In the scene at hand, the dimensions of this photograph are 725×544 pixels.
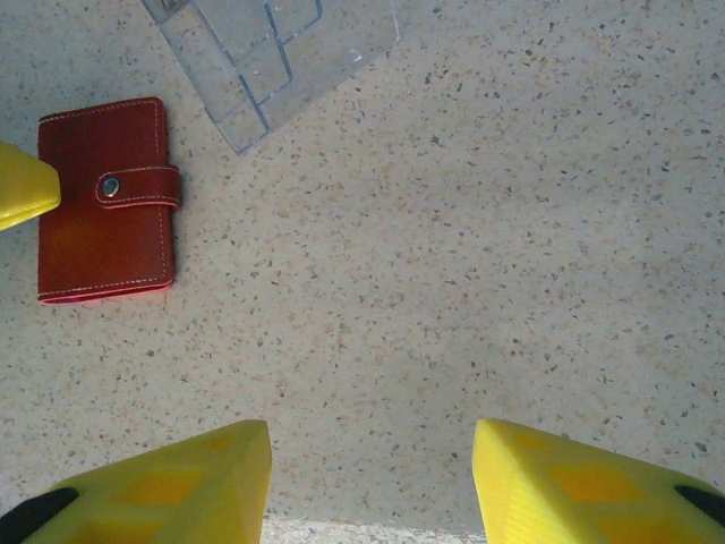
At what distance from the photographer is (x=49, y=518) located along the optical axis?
57mm

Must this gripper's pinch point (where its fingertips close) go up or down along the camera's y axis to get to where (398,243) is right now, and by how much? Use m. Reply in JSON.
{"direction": "up", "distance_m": 0.050}

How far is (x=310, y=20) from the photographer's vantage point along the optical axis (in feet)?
0.767

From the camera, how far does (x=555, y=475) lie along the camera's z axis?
0.226 ft

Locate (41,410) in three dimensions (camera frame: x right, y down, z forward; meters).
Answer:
(-0.179, 0.074, 0.243)

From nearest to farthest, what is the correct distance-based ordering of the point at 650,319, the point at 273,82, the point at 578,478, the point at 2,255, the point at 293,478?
the point at 578,478
the point at 650,319
the point at 293,478
the point at 273,82
the point at 2,255

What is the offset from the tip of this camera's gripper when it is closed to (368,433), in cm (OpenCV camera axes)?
(0.1, 3.7, 11.0)

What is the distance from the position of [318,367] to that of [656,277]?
0.502 ft

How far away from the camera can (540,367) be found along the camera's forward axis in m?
0.190

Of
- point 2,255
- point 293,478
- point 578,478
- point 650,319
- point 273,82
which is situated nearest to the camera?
point 578,478

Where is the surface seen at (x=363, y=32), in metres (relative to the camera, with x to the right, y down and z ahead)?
(-0.001, -0.125, 0.226)

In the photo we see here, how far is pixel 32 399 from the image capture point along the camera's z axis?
245 mm

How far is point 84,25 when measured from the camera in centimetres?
26.8

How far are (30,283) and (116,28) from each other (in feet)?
0.522

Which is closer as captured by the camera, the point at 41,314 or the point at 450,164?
the point at 450,164

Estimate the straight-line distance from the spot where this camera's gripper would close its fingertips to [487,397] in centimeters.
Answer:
11.5

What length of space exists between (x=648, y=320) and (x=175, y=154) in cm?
24.6

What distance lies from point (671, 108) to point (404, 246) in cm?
13.0

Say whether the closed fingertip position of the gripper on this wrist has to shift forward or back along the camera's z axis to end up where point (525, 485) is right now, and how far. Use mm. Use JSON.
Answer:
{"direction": "back", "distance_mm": 28}

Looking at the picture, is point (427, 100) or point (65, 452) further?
point (65, 452)

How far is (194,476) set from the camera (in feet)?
0.226

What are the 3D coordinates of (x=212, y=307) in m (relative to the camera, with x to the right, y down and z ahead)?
(-0.078, 0.016, 0.227)

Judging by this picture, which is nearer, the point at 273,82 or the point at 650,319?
the point at 650,319

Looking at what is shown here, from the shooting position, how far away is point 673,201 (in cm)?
18.6

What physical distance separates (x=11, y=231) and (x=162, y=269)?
0.118m

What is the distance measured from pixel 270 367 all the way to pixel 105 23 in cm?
23.0

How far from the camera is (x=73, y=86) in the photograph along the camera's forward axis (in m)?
0.264
